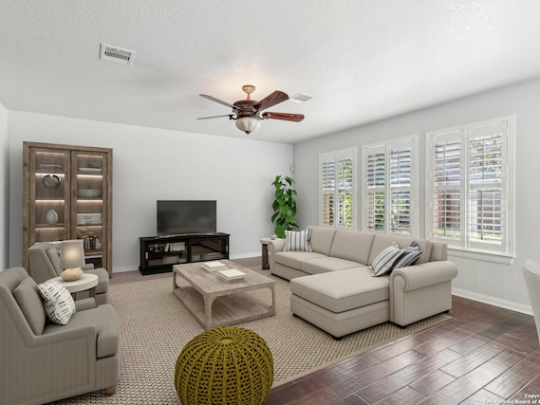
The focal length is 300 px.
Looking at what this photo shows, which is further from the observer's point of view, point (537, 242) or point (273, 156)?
point (273, 156)

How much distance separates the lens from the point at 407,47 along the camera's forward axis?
282 centimetres

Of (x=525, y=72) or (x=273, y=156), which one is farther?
(x=273, y=156)

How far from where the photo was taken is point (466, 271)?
4.23m

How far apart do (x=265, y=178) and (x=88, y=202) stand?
149 inches

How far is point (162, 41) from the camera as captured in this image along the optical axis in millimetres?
2618

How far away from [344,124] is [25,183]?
17.7ft

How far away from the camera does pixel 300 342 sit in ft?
9.19

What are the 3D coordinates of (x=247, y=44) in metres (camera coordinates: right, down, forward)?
(-0.21, -1.42, 2.68)

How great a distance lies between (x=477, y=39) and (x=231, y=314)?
11.8 ft

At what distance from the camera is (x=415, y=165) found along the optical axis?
192 inches

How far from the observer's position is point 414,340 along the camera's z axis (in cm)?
287

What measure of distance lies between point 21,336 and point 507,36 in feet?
14.1

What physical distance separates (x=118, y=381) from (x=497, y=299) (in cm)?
438

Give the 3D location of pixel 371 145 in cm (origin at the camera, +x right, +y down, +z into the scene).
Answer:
(187, -105, 558)

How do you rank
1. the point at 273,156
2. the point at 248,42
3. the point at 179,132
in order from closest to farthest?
the point at 248,42
the point at 179,132
the point at 273,156

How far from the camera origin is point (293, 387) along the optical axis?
2.13 m

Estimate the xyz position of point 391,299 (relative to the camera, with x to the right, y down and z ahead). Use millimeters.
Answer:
(1274, 1019, 3186)

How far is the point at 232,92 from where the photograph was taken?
384cm

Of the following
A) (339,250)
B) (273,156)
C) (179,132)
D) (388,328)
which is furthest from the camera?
(273,156)

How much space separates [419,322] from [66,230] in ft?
17.0

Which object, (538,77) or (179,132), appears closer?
(538,77)

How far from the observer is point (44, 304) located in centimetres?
211
